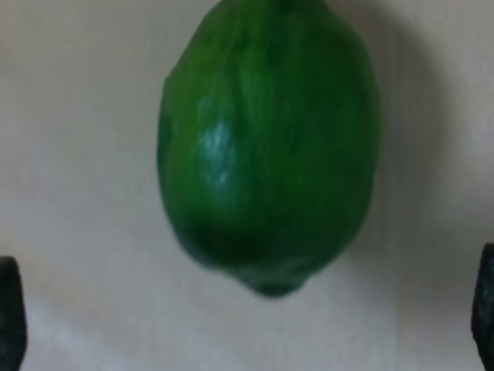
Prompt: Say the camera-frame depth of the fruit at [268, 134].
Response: 13.7 centimeters

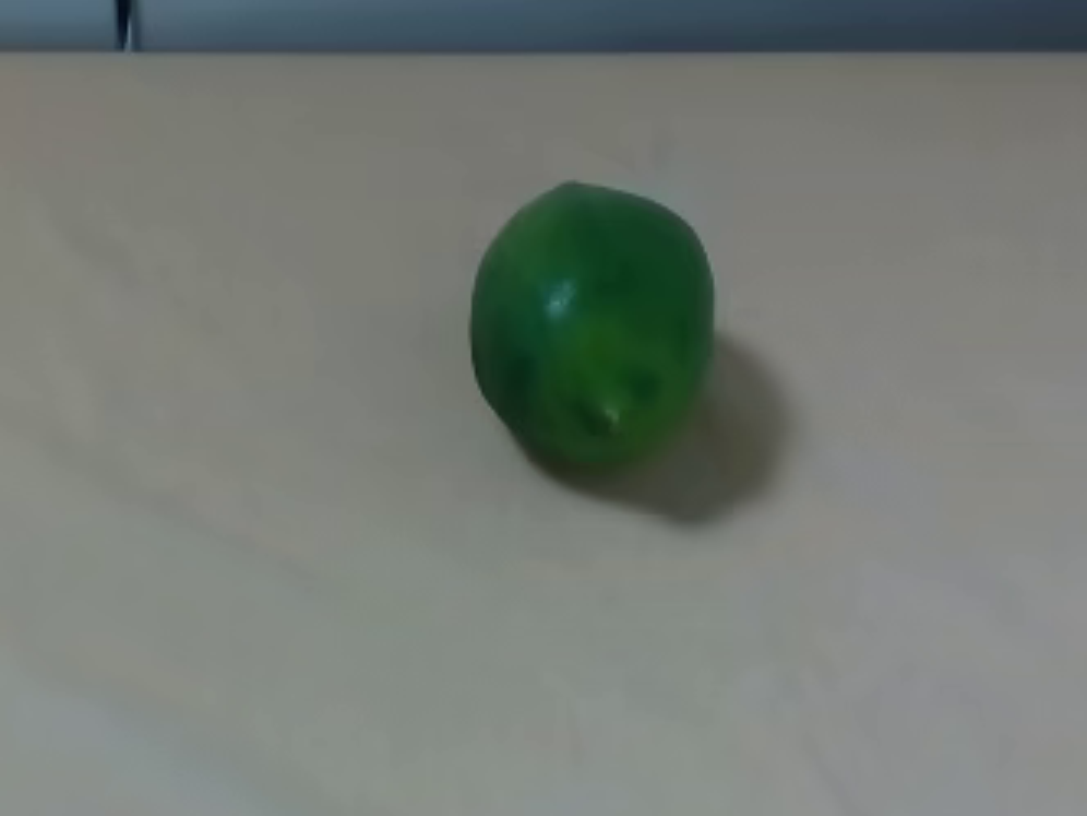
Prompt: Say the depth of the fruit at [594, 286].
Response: 50.0 centimeters

